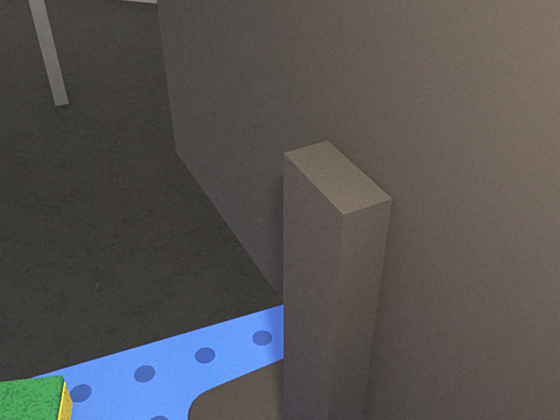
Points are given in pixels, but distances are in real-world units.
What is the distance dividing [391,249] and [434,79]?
0.297 feet

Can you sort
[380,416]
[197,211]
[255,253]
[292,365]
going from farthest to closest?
[197,211]
[255,253]
[292,365]
[380,416]

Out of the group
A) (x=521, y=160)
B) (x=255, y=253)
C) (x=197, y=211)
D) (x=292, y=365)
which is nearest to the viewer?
(x=521, y=160)

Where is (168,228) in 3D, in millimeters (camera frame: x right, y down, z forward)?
(-320, 54, 1747)

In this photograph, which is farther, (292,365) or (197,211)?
(197,211)

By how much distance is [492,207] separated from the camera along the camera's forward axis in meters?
0.212

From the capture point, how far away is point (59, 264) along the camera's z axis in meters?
1.629

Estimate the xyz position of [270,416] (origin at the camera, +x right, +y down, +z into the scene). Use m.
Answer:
(-0.007, 0.165, 0.488)

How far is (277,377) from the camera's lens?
20.37 inches

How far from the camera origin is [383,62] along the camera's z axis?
0.246m

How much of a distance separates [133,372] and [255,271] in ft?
3.519

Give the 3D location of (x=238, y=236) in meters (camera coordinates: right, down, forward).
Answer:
(-0.034, 0.022, 0.496)

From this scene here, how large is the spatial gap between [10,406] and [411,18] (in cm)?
41.3

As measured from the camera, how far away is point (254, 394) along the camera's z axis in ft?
1.654

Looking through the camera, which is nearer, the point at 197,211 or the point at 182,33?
the point at 182,33

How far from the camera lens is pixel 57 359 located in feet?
4.528

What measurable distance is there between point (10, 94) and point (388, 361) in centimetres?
243.6

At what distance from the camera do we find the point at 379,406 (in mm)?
344

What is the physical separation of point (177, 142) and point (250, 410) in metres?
0.259

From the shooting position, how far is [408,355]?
0.297 m

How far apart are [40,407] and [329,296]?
0.287m

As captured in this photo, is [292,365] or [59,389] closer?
[292,365]

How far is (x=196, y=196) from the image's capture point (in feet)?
6.136
